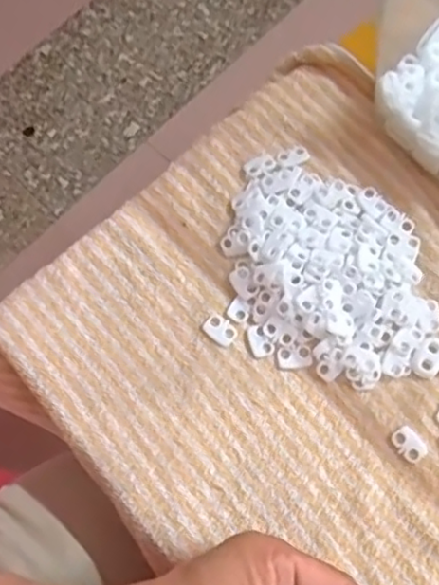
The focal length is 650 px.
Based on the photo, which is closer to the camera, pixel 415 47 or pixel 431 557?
pixel 431 557

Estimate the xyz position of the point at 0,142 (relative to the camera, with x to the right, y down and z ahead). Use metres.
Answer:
(-0.331, -0.225, 0.991)

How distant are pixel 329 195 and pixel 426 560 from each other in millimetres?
200

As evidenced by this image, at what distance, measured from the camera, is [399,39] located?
1.184 feet

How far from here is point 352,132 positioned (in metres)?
0.39

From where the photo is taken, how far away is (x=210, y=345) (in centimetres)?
35.3

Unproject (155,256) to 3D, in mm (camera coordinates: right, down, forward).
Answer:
(-37, -20, 372)

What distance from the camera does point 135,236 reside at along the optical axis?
1.230 feet

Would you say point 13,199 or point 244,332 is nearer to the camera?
point 244,332

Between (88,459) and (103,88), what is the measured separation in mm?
794

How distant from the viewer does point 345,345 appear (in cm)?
34.4

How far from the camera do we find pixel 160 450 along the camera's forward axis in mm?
336

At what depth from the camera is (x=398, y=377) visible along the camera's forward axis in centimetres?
34.2

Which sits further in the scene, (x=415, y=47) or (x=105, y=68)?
(x=105, y=68)

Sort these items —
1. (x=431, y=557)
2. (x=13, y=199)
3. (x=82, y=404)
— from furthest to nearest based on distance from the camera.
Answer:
(x=13, y=199) > (x=82, y=404) > (x=431, y=557)

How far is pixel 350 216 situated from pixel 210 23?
0.79 meters

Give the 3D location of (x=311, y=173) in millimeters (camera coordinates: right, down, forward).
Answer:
(53, -68, 379)

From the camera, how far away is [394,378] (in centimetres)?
34.1

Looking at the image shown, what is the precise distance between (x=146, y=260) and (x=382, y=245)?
0.13 m

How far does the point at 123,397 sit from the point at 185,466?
0.165ft

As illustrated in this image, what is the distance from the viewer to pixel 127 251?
0.37 metres

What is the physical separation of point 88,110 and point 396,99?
737 mm

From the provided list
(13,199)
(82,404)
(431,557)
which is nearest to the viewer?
(431,557)
